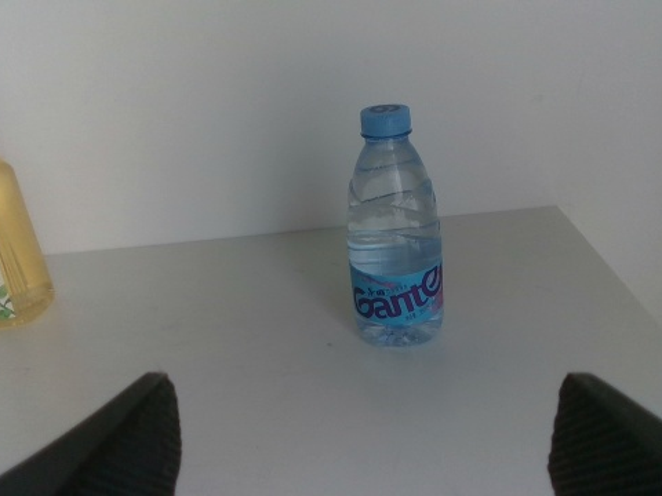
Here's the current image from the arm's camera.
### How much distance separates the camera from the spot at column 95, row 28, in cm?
55.7 centimetres

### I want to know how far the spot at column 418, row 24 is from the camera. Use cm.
55.5 centimetres

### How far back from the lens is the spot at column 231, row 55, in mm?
568 millimetres

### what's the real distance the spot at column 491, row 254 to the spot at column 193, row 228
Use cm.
30.1 centimetres

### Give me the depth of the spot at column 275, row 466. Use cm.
34.7 centimetres

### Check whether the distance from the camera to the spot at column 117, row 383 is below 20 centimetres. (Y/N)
N

